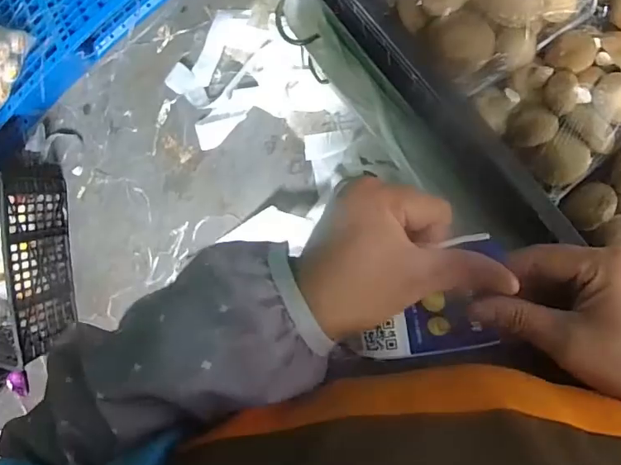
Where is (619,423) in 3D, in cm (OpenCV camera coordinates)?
(13.5, 9.7, 19.5)

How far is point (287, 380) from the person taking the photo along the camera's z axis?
229mm

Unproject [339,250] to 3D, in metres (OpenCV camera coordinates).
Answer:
(0.014, 0.009, 0.242)

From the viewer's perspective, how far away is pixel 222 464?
19.6 centimetres

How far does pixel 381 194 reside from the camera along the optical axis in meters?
0.241

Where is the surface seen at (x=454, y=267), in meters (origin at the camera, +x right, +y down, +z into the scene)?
(0.069, 0.018, 0.240)

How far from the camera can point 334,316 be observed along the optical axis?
0.243 meters

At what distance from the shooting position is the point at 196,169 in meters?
1.321

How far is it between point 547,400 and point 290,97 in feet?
3.766

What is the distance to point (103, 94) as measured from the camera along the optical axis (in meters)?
1.349

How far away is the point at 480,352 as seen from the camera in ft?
0.845

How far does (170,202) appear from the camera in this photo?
135.0cm

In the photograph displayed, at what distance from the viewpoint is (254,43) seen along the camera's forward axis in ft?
4.085
